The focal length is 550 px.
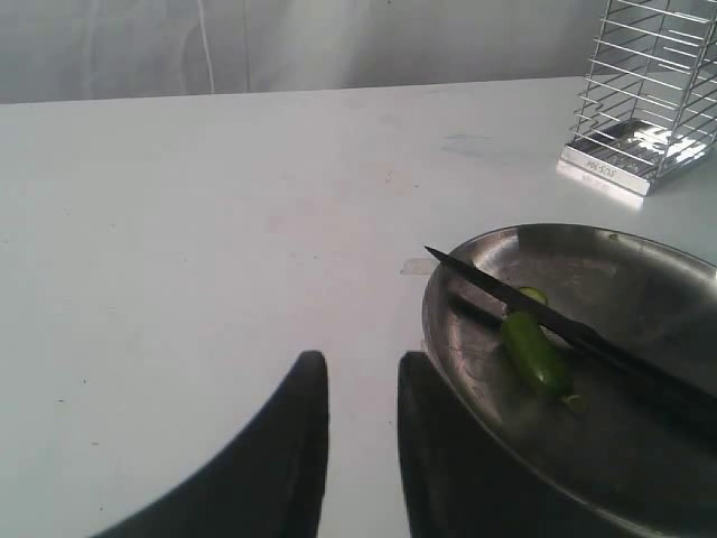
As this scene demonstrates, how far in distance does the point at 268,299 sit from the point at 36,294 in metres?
0.157

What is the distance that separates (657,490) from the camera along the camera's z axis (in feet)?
0.910

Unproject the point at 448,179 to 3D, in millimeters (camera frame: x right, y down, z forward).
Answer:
(92, -65, 556)

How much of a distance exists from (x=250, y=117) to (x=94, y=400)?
0.434 metres

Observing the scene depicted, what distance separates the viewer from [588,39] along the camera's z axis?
854 mm

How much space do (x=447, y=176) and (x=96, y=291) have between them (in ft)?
1.121

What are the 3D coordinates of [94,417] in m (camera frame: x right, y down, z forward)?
(-0.142, 0.094, 0.302)

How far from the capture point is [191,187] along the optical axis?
513mm

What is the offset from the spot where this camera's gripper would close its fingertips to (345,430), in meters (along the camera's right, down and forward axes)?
(-0.008, 0.068, 0.175)

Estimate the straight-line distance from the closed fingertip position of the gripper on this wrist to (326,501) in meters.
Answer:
0.170

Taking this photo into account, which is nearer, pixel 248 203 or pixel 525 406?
pixel 525 406

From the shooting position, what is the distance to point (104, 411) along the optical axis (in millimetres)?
305

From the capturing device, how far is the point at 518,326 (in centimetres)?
35.1

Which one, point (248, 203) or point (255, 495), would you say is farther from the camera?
point (248, 203)

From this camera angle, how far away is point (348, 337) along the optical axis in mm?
353

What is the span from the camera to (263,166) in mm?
559

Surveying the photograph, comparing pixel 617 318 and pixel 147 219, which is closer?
pixel 617 318

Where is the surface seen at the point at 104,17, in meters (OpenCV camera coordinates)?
(-0.299, -0.269, 0.660)

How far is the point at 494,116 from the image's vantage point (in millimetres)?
729

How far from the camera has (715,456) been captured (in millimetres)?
295

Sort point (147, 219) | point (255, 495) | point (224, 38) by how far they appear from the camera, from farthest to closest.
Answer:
point (224, 38) → point (147, 219) → point (255, 495)

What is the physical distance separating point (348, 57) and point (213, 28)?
180 mm

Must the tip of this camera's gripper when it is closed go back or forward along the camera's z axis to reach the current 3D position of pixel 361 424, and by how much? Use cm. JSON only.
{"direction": "forward", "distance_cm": 18.0}

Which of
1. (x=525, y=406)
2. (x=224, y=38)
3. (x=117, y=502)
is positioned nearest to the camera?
(x=117, y=502)

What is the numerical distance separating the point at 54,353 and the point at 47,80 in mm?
482

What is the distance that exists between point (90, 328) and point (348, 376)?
0.558ft

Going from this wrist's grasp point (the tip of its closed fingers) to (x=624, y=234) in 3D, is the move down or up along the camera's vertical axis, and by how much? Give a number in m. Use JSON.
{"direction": "up", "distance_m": 0.040}
